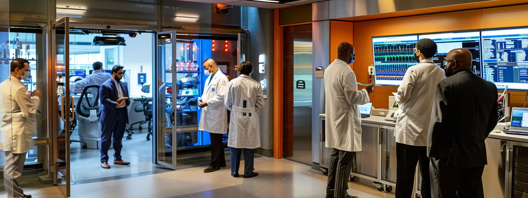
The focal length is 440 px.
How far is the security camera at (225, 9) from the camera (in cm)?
697.3
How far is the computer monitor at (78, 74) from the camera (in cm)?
1019.5
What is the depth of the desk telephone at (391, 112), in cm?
508.6
